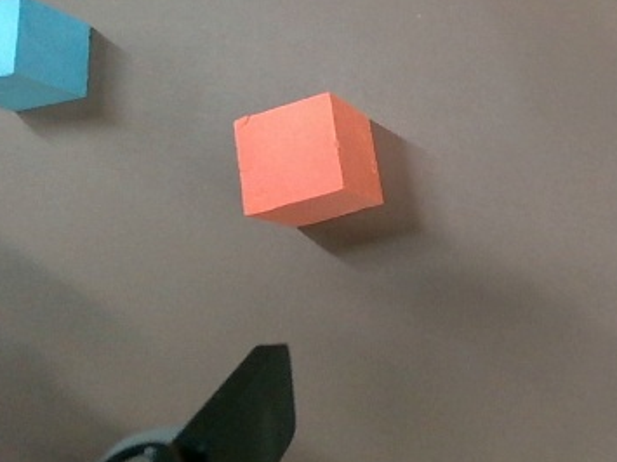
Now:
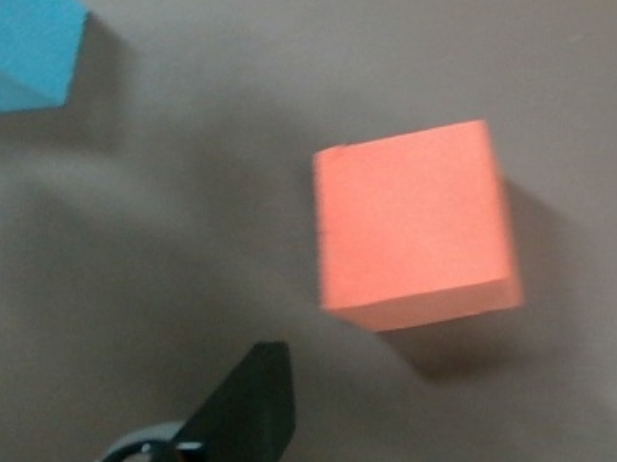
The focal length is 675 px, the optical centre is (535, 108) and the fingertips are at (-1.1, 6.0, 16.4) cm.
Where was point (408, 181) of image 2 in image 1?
[287, 135]
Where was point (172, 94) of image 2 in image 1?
[155, 81]
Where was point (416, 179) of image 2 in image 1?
[292, 133]
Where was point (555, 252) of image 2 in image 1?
[406, 167]
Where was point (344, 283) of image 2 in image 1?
[255, 200]
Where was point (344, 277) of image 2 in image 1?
[255, 195]
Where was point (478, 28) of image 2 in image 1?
[352, 16]
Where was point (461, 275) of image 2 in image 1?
[321, 189]
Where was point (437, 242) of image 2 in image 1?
[306, 171]
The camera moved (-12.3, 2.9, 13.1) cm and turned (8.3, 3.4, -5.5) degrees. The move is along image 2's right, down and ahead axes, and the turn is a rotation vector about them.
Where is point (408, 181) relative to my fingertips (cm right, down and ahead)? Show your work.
In image 1: (287, 135)
Lens distortion: small
Corrected for the turn = (287, 135) rotated by (-8.3, -3.4, 5.5) degrees = (230, 209)
Disparity in x = 230 - 408 = -178 px
Pixels from centre = 230 - 535 = -305 px
Depth = (focal length * move right - pixels from centre * move ahead) / disparity = (675 * (-12.3) - (-305) * 13.1) / (-178) = (-8302.5 - (-3995.5)) / (-178) = -4307 / (-178) = 24.2 cm
Right of the camera = (x - centre x) * depth / focal length = (408 - 535) * 24.2 / 675 = -4.6 cm
Down from the camera = (y - centre y) * depth / focal length = (181 - 108) * 24.2 / 675 = 2.6 cm
Offset = (right, down, depth) - fingertips = (-4.6, 2.6, 24.2) - (-1.1, 6.0, 16.4) = (-3.5, -3.4, 7.8) cm
Between the fingers? no
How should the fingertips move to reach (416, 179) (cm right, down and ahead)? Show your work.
In image 1: (292, 133)
Lens distortion: small
Corrected for the turn = (292, 133) rotated by (-8.3, -3.4, 5.5) degrees = (236, 207)
Disparity in x = 236 - 416 = -180 px
Pixels from centre = 236 - 535 = -299 px
Depth = (focal length * move right - pixels from centre * move ahead) / disparity = (675 * (-12.3) - (-299) * 13.1) / (-180) = (-8302.5 - (-3916.9)) / (-180) = -4385.6 / (-180) = 24.4 cm
Right of the camera = (x - centre x) * depth / focal length = (416 - 535) * 24.4 / 675 = -4.3 cm
Down from the camera = (y - centre y) * depth / focal length = (179 - 108) * 24.4 / 675 = 2.6 cm
Offset = (right, down, depth) - fingertips = (-4.3, 2.6, 24.4) - (-1.1, 6.0, 16.4) = (-3.2, -3.4, 8.0) cm
Between the fingers? no
